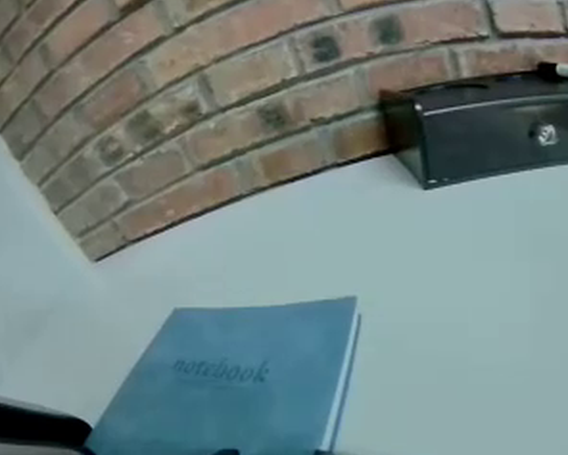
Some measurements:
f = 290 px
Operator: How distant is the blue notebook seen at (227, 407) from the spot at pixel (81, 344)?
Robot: About 0.233 m.
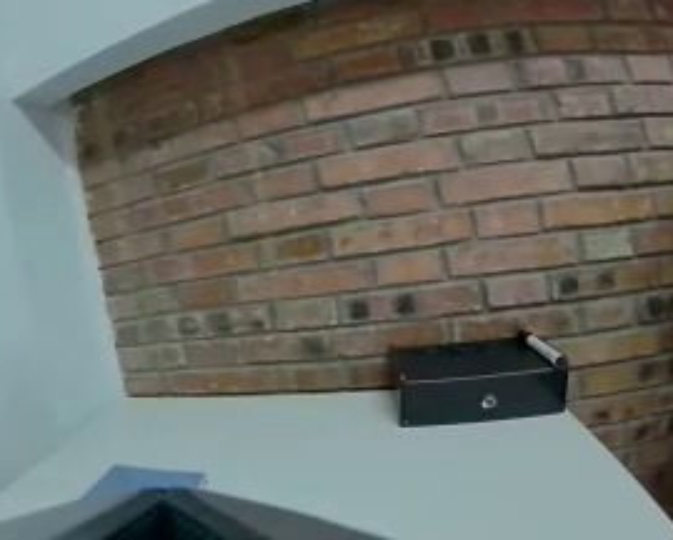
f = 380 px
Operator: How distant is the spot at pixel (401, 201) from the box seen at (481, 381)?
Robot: About 0.309 m.
